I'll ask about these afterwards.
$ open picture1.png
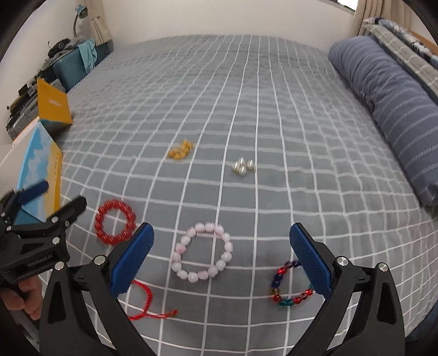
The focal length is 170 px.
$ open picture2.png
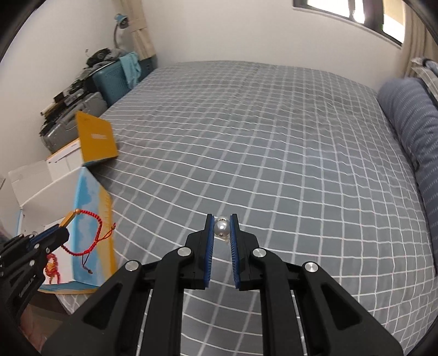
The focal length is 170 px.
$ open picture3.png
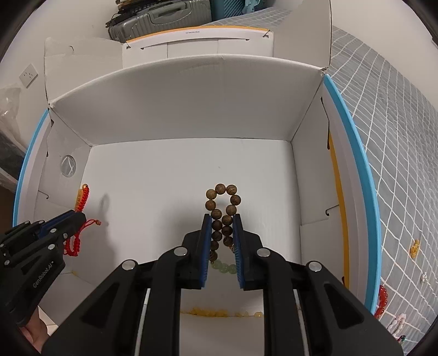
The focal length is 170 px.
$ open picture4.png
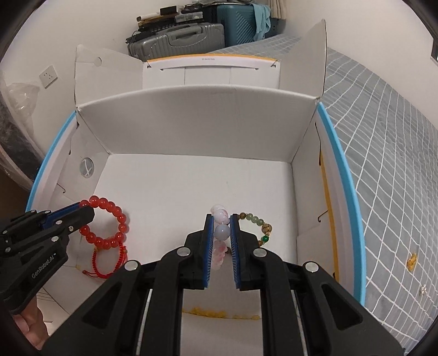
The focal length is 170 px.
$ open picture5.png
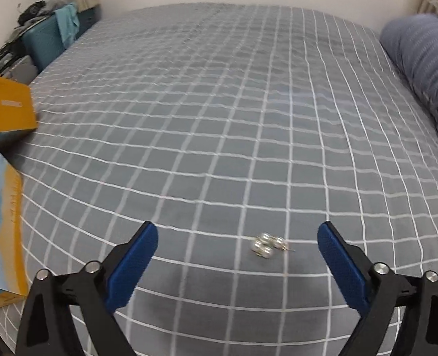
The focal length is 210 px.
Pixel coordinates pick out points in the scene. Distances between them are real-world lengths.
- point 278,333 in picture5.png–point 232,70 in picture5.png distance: 47.7 cm
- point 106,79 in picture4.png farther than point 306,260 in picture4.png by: 6.4 cm
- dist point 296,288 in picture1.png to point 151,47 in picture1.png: 118.0 cm
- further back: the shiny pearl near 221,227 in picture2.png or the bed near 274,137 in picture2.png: The bed
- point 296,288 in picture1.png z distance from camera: 16.0 cm
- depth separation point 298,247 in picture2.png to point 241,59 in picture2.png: 58.4 cm
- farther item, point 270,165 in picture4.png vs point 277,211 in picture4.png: Point 270,165 in picture4.png
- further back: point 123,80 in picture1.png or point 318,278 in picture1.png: Point 123,80 in picture1.png
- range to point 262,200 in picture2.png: 32.3 cm
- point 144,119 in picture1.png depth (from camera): 33.6 cm
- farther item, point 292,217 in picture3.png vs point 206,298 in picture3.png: Point 292,217 in picture3.png
